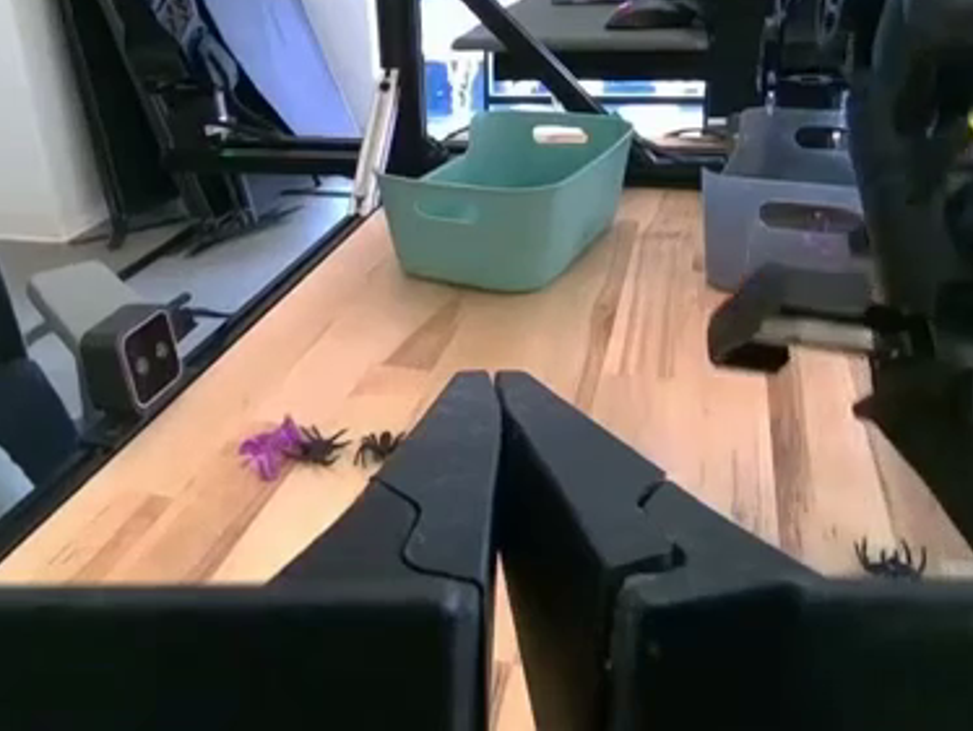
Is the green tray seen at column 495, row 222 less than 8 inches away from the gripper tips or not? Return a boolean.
False
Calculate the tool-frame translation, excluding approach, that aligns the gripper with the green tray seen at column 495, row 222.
1.4 inches right, 4.4 inches down
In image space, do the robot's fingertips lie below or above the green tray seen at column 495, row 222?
Below
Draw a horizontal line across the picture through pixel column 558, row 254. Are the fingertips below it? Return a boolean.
True
